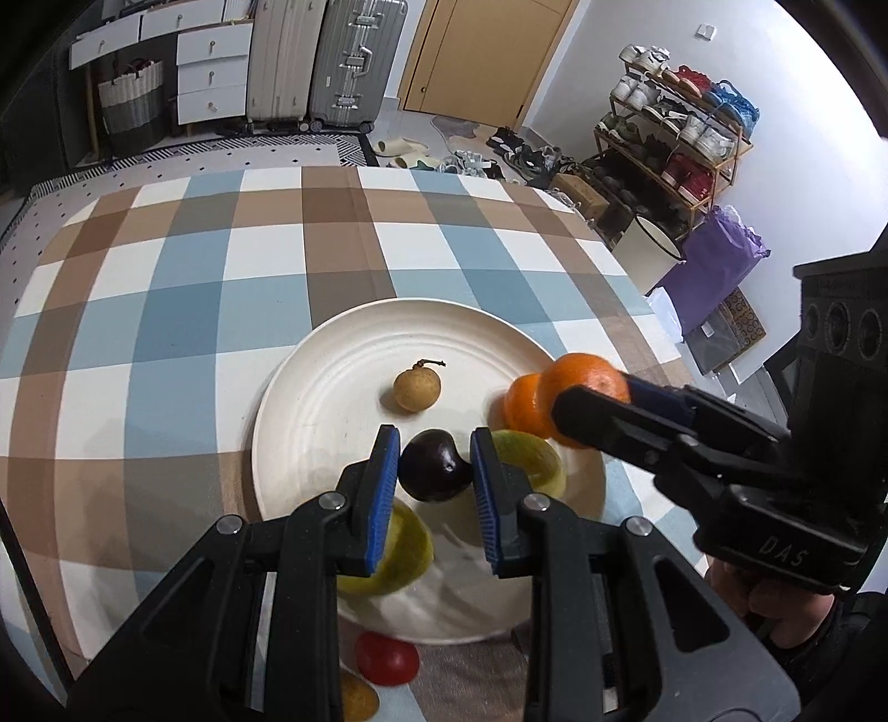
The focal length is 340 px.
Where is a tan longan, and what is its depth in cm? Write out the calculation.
Position in the image: (417, 384)
Opposite edges: (394, 381), (441, 389)
Span in the image = sqrt((441 - 394)**2 + (389 - 381)**2) = 48 px
True span ~ 3.2 cm
Distance = focal length * true span / span in the image = 340 * 3.2 / 48 = 22.7 cm
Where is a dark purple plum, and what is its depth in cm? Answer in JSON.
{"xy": [433, 466], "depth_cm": 12.1}
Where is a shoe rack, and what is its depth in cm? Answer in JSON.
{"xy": [677, 132], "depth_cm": 112.0}
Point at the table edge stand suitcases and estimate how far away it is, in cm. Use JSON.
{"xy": [354, 60], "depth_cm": 131.4}
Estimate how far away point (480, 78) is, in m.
2.341
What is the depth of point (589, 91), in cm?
206.9
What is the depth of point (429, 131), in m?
2.143
